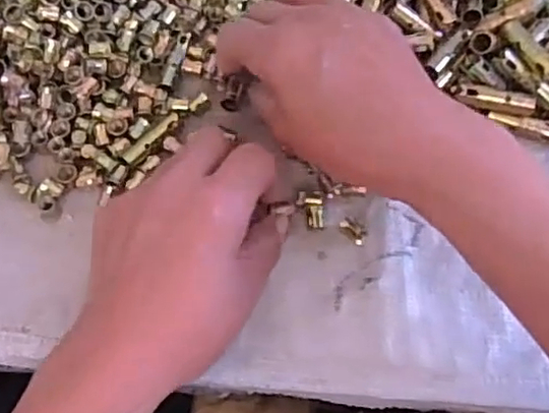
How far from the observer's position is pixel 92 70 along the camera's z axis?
36.2 cm

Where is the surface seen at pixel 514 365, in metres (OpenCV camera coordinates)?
(0.112, 0.074, 0.321)

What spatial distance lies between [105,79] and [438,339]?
0.232 meters

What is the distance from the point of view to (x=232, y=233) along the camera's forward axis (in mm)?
286

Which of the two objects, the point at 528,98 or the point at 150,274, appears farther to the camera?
the point at 528,98

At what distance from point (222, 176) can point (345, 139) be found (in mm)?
59

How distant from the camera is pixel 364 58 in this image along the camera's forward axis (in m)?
0.293

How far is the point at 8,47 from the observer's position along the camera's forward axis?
351 mm

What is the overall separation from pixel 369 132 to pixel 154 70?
0.154 m

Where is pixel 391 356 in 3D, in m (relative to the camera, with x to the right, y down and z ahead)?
(0.057, 0.073, 0.330)

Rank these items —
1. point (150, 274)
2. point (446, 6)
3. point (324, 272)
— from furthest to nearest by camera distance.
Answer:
1. point (446, 6)
2. point (324, 272)
3. point (150, 274)

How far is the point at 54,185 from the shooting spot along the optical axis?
13.63 inches

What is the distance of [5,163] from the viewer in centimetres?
34.9

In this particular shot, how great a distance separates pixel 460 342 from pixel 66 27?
0.909 ft

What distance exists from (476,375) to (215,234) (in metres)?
0.146

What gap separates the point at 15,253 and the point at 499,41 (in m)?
0.298

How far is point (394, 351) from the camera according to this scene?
13.04 inches

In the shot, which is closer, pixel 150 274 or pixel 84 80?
pixel 150 274

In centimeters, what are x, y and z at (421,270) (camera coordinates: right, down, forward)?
(7.5, 3.2, 34.6)

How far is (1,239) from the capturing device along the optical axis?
0.341 metres

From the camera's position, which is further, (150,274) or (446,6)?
(446,6)

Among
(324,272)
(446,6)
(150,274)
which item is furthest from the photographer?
(446,6)

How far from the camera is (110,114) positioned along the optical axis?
1.198 feet
